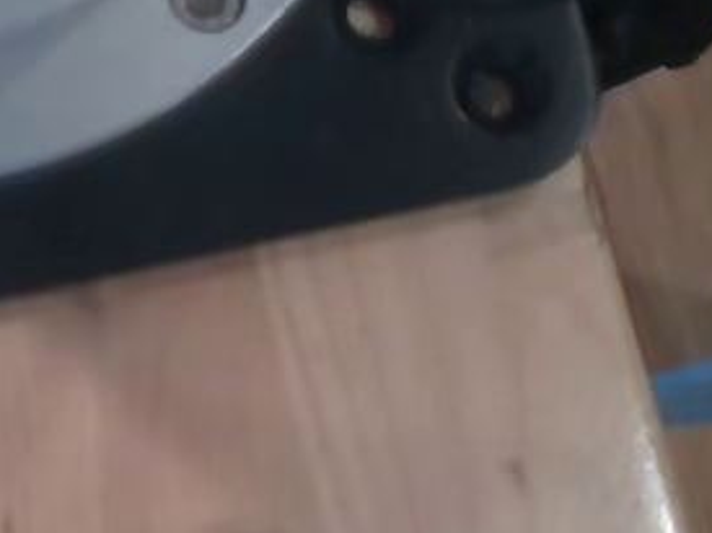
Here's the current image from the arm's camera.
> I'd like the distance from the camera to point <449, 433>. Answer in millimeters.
Roughly 191 mm.
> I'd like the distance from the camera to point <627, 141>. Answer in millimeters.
Roughly 1022 mm.
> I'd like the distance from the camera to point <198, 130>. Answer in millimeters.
Roughly 168 mm.
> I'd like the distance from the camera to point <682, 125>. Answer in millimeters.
Roughly 1030 mm.
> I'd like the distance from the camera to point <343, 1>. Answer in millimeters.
Roughly 172 mm.
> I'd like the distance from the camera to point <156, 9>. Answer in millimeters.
Roughly 151 mm.
